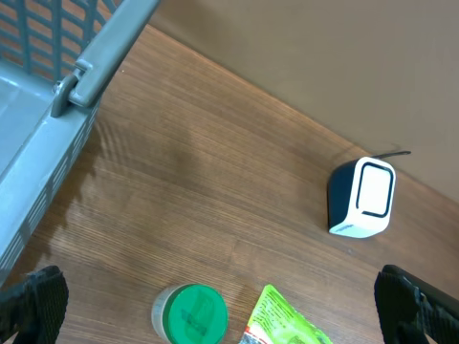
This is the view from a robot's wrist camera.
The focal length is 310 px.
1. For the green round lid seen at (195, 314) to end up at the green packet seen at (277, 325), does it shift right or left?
Right
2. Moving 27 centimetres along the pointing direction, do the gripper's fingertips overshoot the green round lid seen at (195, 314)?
Yep
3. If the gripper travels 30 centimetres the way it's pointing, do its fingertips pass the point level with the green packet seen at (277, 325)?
Yep
